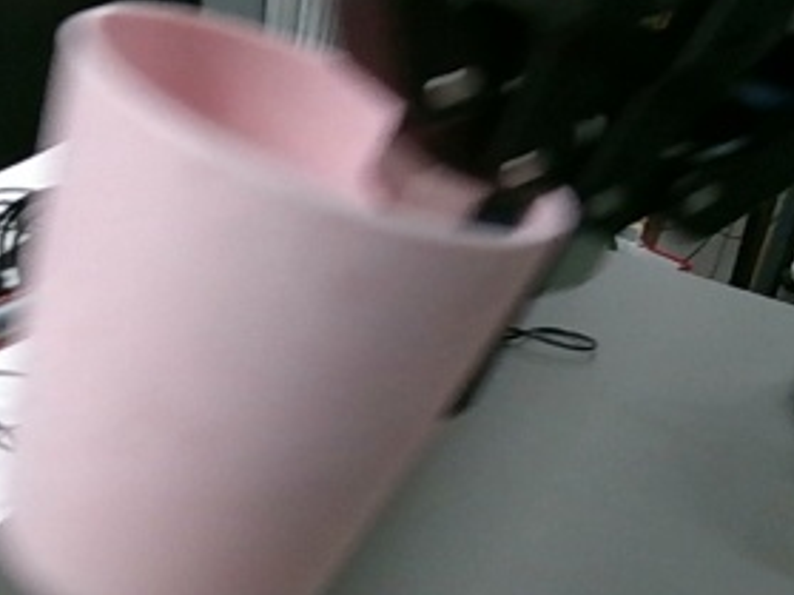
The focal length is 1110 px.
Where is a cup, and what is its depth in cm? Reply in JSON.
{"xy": [231, 365], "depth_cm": 16.7}
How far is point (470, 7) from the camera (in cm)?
17.8
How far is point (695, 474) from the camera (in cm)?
89.2
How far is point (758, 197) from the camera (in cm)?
21.1
